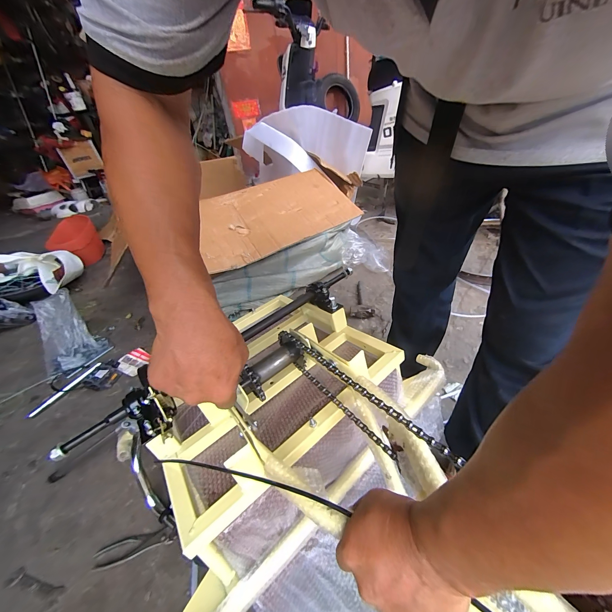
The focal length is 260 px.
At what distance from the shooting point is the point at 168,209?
0.744 ft

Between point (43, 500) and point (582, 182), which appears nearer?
point (582, 182)

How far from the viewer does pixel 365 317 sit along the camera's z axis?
3.543 ft

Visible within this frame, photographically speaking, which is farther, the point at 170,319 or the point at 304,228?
the point at 304,228

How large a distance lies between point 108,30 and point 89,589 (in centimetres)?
92.5

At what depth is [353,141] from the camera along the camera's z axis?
1.362 meters

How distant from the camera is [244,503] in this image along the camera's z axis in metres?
0.369

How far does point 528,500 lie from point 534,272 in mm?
331

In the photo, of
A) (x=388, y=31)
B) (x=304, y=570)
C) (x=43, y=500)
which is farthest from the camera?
(x=43, y=500)

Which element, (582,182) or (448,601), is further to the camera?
(582,182)

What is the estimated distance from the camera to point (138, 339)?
44.03 inches

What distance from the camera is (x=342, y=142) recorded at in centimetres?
141.9

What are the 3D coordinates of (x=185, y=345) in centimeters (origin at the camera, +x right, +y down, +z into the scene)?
(-10.4, 3.4, 22.7)

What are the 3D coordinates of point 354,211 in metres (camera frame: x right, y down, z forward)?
(0.184, -0.357, 0.988)

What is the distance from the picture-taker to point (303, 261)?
4.196 ft

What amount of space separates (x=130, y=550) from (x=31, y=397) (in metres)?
0.686

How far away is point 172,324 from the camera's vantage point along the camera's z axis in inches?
8.80

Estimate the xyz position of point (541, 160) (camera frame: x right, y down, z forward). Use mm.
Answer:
(260, -161, 289)

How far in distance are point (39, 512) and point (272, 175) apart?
1.923m

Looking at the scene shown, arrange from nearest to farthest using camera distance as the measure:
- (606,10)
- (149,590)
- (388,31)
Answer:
(606,10) → (388,31) → (149,590)

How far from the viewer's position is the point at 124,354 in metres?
1.041

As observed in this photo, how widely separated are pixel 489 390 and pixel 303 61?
1.944 m

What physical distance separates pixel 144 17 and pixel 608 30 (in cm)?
28.5
